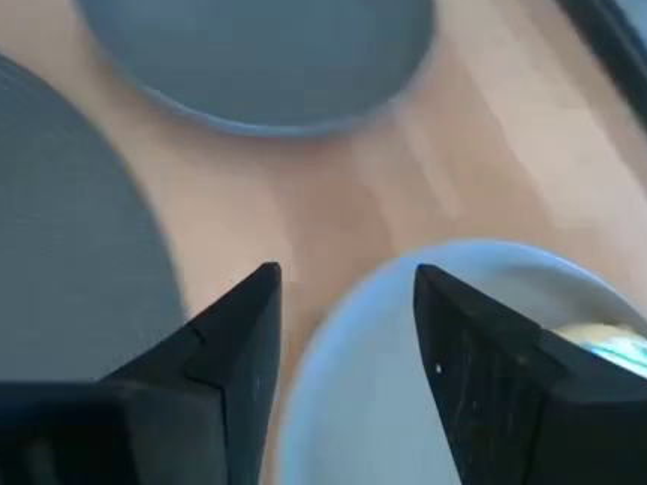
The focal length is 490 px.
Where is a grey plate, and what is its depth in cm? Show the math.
Pixel: (268, 36)
Edge pixels: (98, 41), (430, 41)
Apparent span = 430 - 98 = 332 px
True span ≈ 17.3 cm
Distance = focal length · true span / apparent span = 490 · 17.3 / 332 = 25.5 cm
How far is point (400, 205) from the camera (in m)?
0.24
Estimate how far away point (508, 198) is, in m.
0.26
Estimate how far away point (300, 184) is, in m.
0.23
